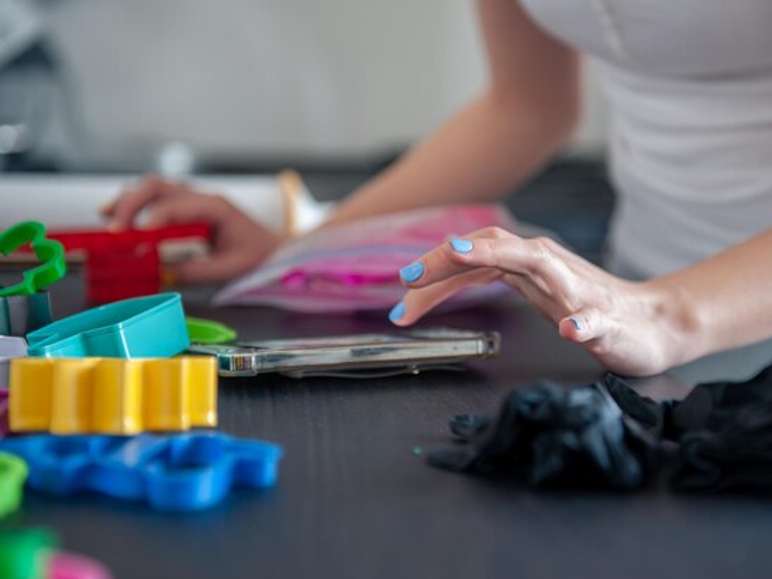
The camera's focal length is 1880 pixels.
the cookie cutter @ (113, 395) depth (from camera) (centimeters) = 74.7
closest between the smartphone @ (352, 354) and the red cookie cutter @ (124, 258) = smartphone
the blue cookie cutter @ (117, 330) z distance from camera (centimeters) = 84.2
